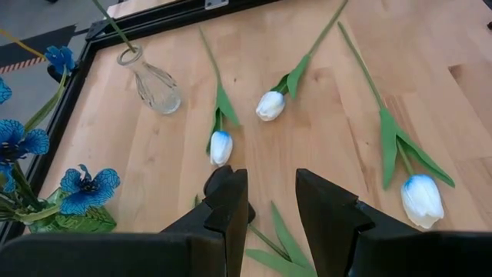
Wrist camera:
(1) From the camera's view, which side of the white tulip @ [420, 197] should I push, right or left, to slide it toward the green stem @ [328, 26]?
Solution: right
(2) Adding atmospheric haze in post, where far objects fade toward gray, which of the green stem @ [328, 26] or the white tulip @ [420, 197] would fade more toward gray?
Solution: the green stem
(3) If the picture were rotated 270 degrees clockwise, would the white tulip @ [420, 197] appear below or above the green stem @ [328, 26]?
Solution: above
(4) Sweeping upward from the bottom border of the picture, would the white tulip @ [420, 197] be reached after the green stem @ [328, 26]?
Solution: no
